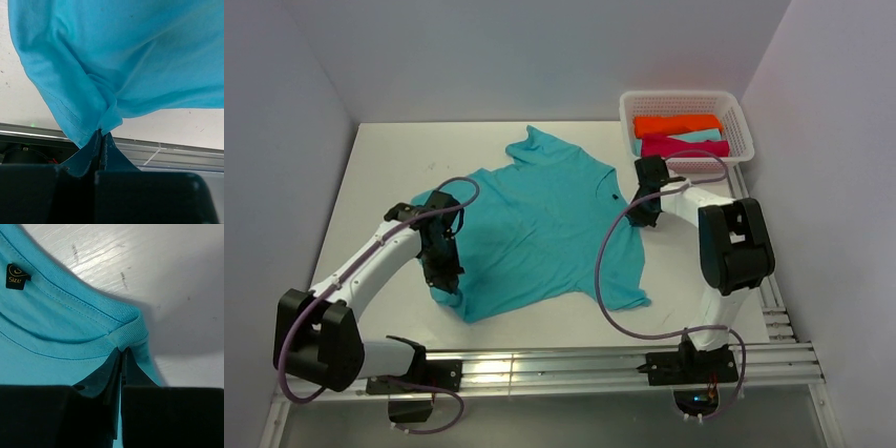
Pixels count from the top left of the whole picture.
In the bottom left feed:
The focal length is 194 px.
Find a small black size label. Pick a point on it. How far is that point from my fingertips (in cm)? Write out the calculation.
Where the fingertips would meet: pixel (122, 353), depth ~ 14.9 cm
Small black size label: pixel (15, 277), depth ~ 13.3 cm
Ahead = object depth - fingertip depth = 13.3 - 14.9 = -1.6 cm
Right of the fingertips ~ -7.4 cm
Down from the fingertips ~ -5.4 cm
Distance = sqrt(ahead**2 + right**2 + down**2) = sqrt((-1.6)**2 + (-7.4)**2 + (-5.4)**2) = 9.3 cm
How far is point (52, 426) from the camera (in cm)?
3.0
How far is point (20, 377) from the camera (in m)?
0.198
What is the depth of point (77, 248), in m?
0.120
